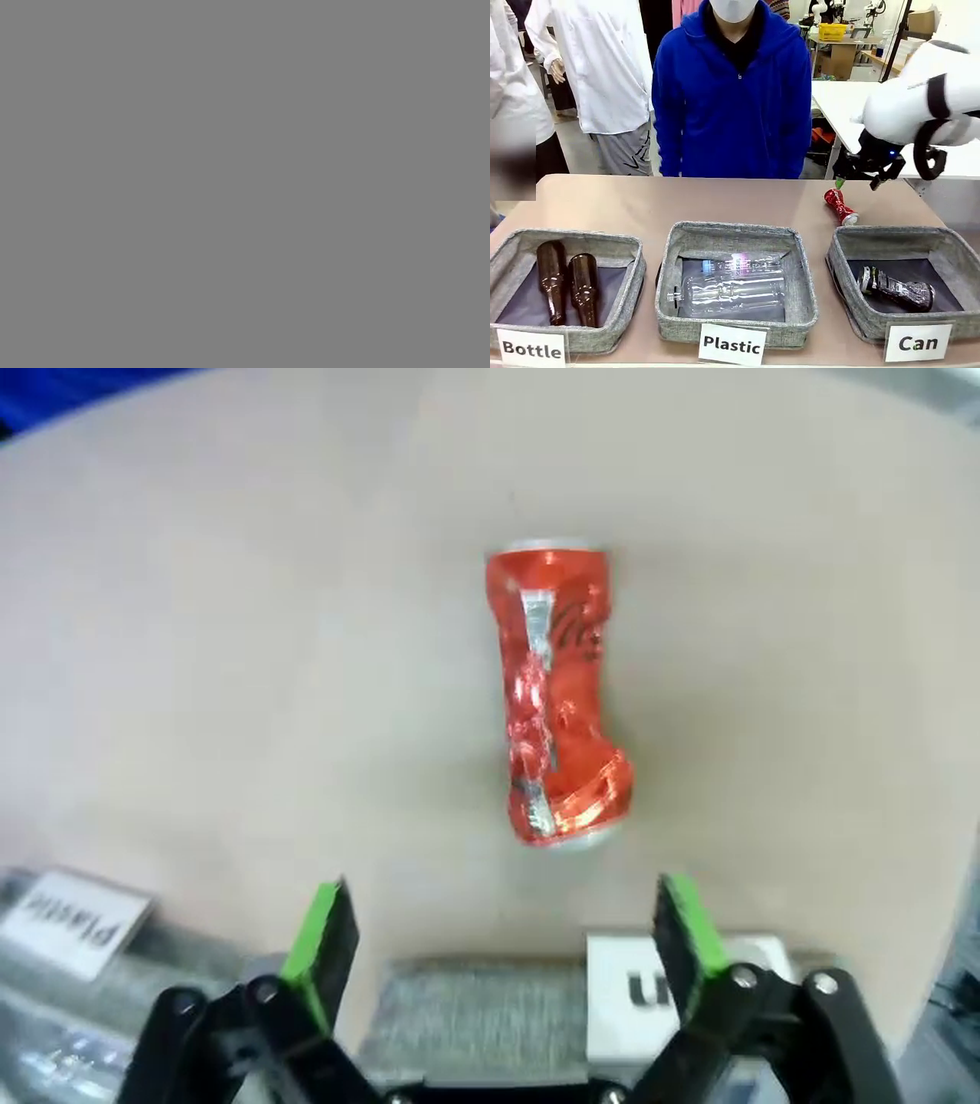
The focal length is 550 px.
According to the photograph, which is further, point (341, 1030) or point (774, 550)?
point (341, 1030)

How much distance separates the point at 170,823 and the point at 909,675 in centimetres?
43.8

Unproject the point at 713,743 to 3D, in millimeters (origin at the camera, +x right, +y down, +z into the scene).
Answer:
(109, -1, 259)

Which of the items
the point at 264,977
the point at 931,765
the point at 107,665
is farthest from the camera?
the point at 107,665

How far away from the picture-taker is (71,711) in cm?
30.0

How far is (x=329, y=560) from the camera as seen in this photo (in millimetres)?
264

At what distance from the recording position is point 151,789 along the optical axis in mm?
301

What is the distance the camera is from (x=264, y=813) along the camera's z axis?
0.294 meters

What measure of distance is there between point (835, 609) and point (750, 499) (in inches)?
2.76

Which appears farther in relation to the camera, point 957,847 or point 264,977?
point 957,847

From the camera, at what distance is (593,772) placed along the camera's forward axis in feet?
0.759

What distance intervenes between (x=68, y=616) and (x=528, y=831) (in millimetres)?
327

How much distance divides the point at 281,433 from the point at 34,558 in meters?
0.218

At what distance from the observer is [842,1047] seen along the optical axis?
2.64 inches

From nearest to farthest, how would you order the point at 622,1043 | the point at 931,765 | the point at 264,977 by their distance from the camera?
the point at 264,977 → the point at 622,1043 → the point at 931,765

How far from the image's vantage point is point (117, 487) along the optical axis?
0.269 m

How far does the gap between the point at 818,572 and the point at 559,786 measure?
0.171m

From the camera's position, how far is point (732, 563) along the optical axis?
0.794 ft

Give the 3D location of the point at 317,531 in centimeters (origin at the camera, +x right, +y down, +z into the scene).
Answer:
(-8.8, -11.0, 26.2)

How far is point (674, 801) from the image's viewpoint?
26.7 centimetres

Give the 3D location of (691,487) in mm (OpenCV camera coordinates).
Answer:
(97, -124, 238)

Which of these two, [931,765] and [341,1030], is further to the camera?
[341,1030]

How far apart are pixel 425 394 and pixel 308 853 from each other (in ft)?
0.829
